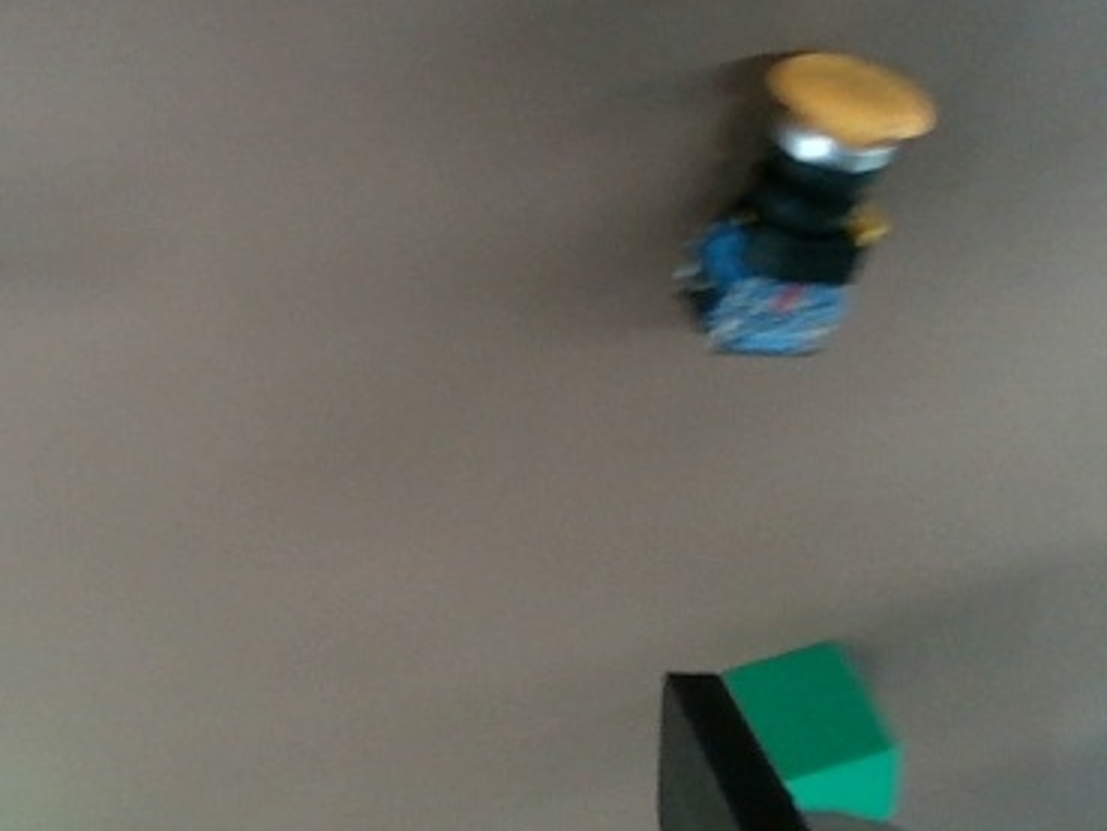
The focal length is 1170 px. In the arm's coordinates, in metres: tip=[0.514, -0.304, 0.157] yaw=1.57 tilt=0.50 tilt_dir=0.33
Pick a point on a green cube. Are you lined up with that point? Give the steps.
Green cube: at (808, 709)
Where the gripper would land: (235, 204)
Gap right in the image: about 0.194 m
Gap up in the image: about -0.231 m
Image right, in the arm's axes = (cos(yaw), sin(yaw)) = (cos(1.57), sin(1.57)) = (0.001, 1.000)
Image up, in the arm's axes = (-sin(yaw), cos(yaw)) = (-1.000, 0.001)
Move = gap right * image right + gap up * image up = 0.194 * (0.001, 1.000) + (-0.231) * (-1.000, 0.001) = (0.231, 0.194) m
Target = tip + move = (0.514, -0.304) + (0.231, 0.194) = (0.745, -0.110) m
Distance to move = sqrt(0.231^2 + 0.194^2) = 0.302 m
Lined up (within 0.02 m)? 0.302 >= 0.02, so no
